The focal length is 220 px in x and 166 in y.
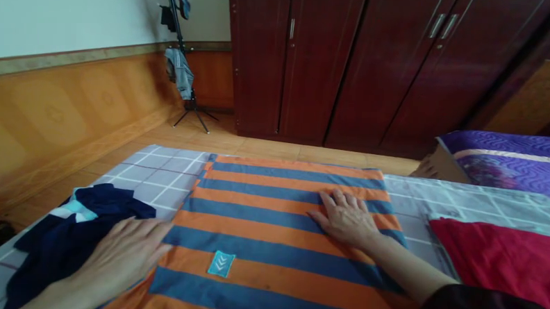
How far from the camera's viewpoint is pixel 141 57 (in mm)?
1567

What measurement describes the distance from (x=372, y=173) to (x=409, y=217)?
136 mm

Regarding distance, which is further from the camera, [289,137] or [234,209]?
[289,137]

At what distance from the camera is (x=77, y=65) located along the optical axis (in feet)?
3.755

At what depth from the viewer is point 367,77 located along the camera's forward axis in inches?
53.61

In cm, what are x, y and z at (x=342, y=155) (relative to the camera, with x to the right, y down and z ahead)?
(52.2, 0.4, 183.6)

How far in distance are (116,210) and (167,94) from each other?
198.8 centimetres

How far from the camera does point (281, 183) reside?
0.517m

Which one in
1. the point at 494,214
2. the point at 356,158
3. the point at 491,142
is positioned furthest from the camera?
the point at 356,158

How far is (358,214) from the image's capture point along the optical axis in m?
0.418

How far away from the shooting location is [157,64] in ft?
5.704

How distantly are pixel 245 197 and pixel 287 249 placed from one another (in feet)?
0.483

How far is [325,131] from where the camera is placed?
69.61 inches

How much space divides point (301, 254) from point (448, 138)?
111.6 centimetres

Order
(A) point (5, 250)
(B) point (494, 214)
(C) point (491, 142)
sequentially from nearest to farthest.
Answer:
(A) point (5, 250) < (B) point (494, 214) < (C) point (491, 142)

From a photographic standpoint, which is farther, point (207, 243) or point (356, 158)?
point (356, 158)

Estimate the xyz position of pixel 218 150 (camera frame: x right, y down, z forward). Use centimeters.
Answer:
(-43.8, -4.4, 162.6)

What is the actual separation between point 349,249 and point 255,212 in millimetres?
168

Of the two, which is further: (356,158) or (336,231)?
(356,158)

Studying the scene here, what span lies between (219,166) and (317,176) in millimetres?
245

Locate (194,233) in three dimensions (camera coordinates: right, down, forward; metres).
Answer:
(-0.143, 0.180, 0.383)

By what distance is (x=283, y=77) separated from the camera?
4.575 feet

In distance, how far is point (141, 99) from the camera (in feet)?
5.558
